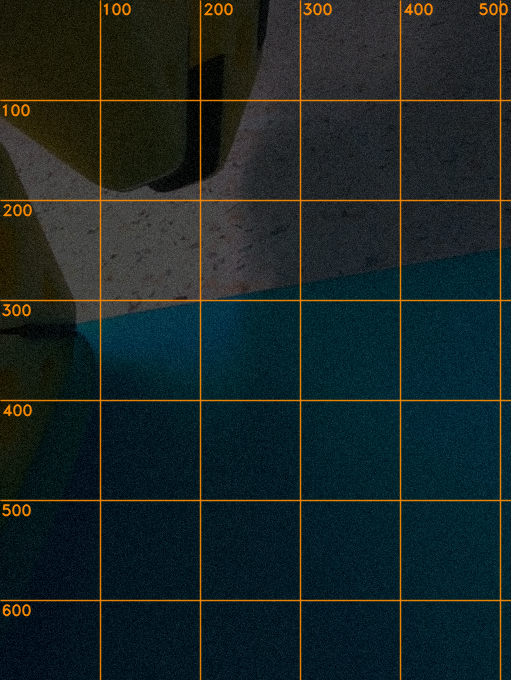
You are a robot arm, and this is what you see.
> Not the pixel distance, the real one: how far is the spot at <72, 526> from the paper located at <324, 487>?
0.038 meters.
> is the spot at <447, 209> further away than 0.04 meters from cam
Yep.
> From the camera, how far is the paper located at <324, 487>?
0.071 meters.
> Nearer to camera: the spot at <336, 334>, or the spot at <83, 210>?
The spot at <336, 334>.
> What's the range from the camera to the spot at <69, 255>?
0.138 meters.
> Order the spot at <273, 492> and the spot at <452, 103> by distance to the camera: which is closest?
The spot at <273, 492>.
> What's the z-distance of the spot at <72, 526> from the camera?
0.074 meters.
